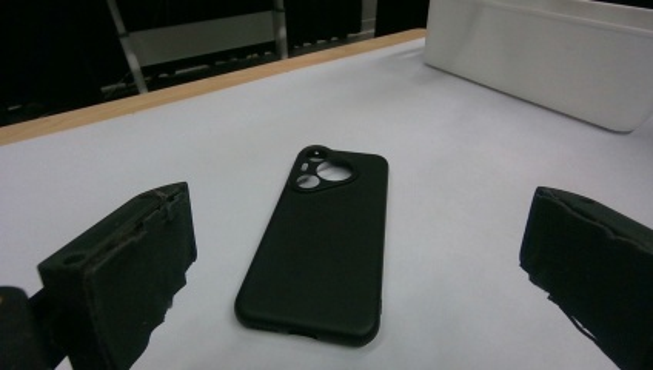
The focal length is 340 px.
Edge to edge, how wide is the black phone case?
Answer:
approx. 7.5cm
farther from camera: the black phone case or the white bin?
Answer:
the white bin
